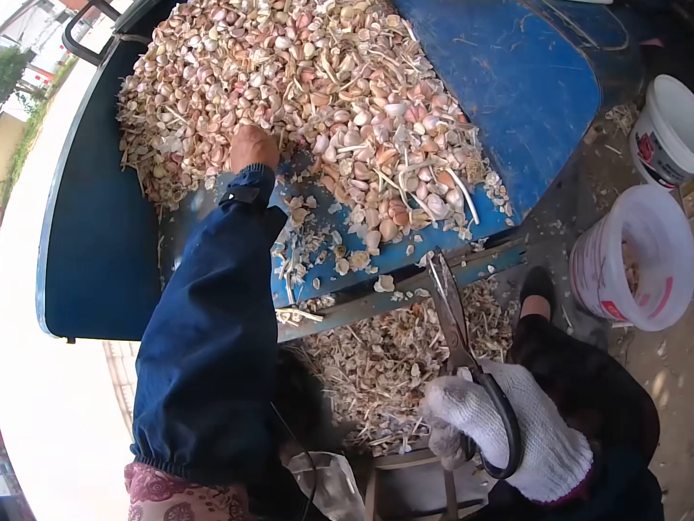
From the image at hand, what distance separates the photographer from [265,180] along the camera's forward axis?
0.33 metres

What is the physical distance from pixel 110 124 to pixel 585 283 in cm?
109.0

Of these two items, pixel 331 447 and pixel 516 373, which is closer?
pixel 516 373

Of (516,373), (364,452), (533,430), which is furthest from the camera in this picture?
(364,452)

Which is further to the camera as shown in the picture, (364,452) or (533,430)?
(364,452)

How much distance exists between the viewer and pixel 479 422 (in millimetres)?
137

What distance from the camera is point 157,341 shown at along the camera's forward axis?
0.660 feet

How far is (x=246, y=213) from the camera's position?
0.973ft

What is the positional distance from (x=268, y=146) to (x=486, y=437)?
15.49 inches

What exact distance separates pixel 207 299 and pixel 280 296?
0.611 feet

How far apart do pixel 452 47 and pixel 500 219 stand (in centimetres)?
22.5

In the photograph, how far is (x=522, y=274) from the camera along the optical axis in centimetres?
63.0

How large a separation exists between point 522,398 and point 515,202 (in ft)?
0.83

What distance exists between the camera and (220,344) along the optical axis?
0.20 meters

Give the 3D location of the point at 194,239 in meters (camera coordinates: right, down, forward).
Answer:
(-0.156, -0.021, 0.269)

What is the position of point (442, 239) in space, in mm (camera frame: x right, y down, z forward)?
(118, -26, 345)

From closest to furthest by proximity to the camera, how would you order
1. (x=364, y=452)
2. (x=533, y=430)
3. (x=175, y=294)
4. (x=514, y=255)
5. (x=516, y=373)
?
(x=533, y=430), (x=516, y=373), (x=175, y=294), (x=514, y=255), (x=364, y=452)

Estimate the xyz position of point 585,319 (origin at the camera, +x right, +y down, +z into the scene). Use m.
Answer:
(0.609, 0.150, 0.542)

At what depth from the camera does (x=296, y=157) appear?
0.44m

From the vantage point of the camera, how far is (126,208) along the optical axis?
44.9 cm

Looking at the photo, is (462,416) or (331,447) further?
(331,447)

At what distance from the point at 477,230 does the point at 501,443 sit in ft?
0.85

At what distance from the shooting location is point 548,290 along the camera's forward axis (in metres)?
0.60
